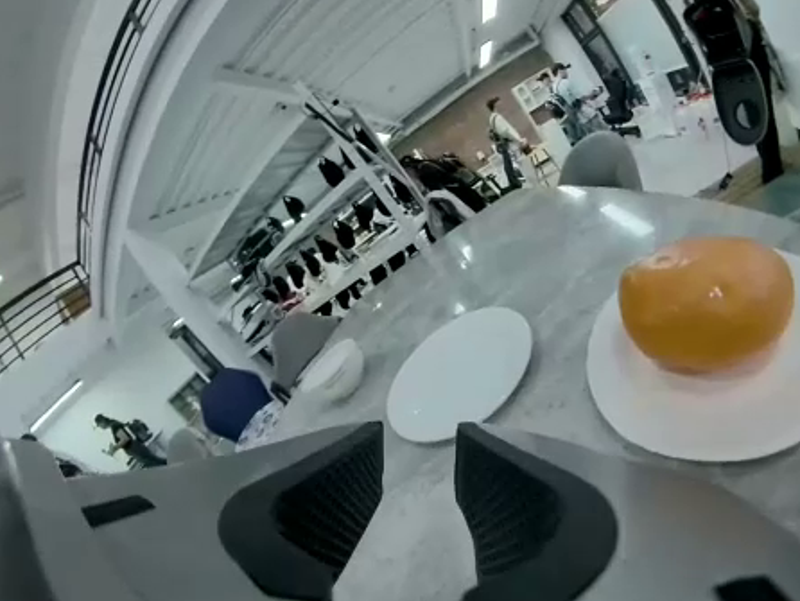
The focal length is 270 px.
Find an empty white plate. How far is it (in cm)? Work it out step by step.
Location: (463, 372)
Edge pixels: (399, 436), (520, 315)
Span in pixels = √((520 - 399)² + (436 - 315)²) = 171 px
True span ≈ 15.2 cm
Distance = focal length · true span / span in pixels = 270 · 15.2 / 171 = 24.0 cm
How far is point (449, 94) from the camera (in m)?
4.327
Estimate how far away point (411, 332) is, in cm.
39.5
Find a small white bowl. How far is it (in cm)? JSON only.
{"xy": [332, 368], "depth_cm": 34.1}
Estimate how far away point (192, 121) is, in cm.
166.8
